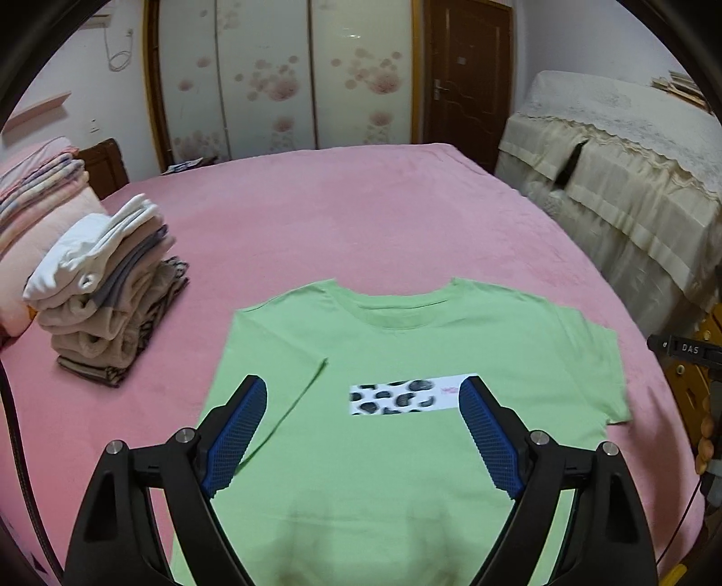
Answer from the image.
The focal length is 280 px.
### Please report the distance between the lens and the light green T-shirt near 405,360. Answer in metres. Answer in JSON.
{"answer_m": 0.303}

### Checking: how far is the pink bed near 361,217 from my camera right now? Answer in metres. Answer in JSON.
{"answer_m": 0.578}

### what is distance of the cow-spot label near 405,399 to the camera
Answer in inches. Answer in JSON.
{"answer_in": 10.6}

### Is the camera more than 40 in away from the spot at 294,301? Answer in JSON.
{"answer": false}

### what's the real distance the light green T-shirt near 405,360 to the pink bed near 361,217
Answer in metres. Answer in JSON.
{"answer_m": 0.377}

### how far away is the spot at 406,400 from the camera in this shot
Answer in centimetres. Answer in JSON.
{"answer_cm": 26.8}

